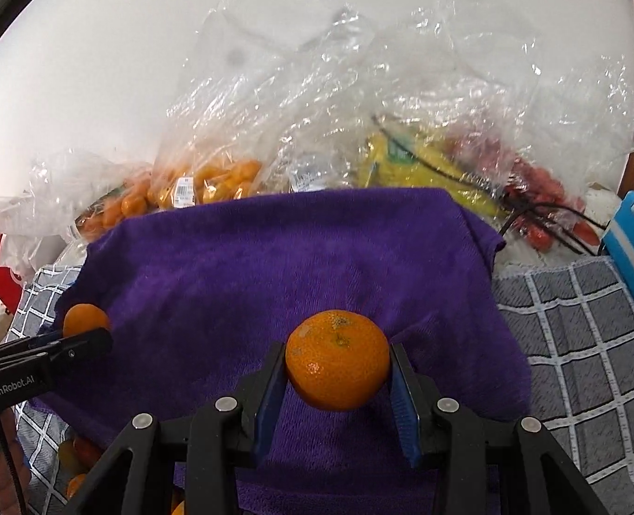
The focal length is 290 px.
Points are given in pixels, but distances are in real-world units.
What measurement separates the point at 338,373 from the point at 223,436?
0.151 ft

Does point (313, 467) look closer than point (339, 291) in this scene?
Yes

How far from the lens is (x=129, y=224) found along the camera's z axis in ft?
0.86

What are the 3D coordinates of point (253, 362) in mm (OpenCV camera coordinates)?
(-38, 60, 156)

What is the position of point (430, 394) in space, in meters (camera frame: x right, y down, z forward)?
(0.035, 0.042, 0.076)

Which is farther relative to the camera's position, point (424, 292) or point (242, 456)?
point (424, 292)

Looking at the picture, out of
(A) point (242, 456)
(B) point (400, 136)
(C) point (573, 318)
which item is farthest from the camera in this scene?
(B) point (400, 136)

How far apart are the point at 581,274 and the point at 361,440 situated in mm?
190

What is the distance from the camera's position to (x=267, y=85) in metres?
0.27

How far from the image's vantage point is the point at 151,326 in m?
0.19

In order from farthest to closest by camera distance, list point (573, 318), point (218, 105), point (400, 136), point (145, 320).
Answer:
1. point (218, 105)
2. point (400, 136)
3. point (145, 320)
4. point (573, 318)

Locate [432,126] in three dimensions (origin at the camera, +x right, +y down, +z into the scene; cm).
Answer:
(9.2, -10.9, 20.4)

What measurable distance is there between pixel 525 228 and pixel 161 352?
0.954 ft

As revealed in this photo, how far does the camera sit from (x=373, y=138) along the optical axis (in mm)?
235

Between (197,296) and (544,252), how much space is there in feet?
0.90

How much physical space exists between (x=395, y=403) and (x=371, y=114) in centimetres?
23.6

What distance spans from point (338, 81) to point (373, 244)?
0.538ft

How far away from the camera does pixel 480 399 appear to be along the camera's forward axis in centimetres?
9.3

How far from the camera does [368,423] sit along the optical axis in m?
0.12

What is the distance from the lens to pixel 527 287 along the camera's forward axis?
0.15 meters

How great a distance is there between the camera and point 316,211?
0.729 ft

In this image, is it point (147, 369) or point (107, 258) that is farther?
point (107, 258)

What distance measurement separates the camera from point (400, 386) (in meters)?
0.09
